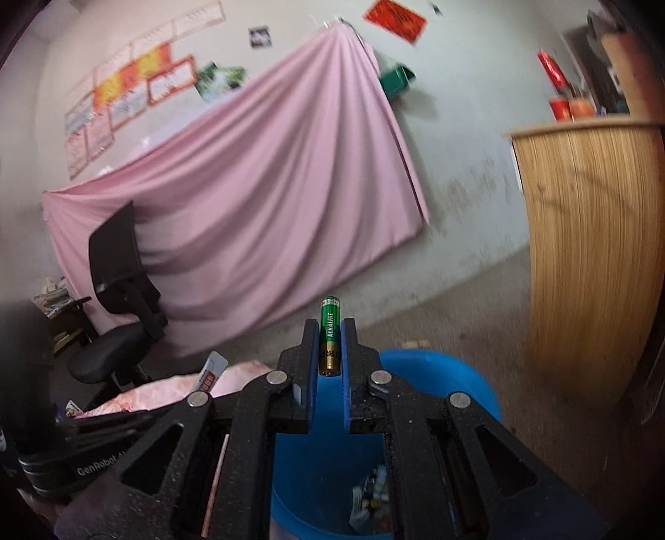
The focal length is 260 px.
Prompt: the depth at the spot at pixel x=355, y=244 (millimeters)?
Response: 1069 mm

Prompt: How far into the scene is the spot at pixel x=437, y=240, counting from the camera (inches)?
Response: 47.8 in

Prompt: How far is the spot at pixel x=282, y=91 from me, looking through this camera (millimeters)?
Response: 902 mm

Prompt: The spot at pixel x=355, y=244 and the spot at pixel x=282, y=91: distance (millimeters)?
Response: 752 mm

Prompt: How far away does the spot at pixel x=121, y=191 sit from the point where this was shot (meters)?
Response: 0.829 m

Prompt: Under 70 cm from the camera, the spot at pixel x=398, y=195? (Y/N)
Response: N

